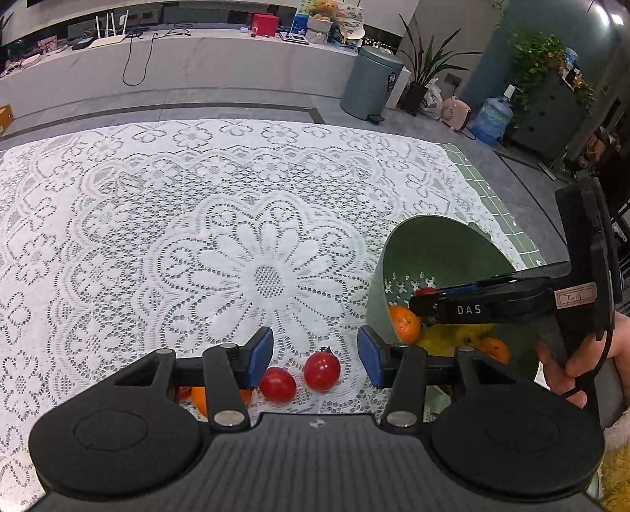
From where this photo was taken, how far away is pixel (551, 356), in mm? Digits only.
155
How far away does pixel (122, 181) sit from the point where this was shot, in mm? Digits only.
306
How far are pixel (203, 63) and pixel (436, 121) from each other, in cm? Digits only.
166.3
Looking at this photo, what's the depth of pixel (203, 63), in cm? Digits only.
119.3
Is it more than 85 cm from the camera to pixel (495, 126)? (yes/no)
yes
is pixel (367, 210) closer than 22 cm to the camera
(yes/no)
no
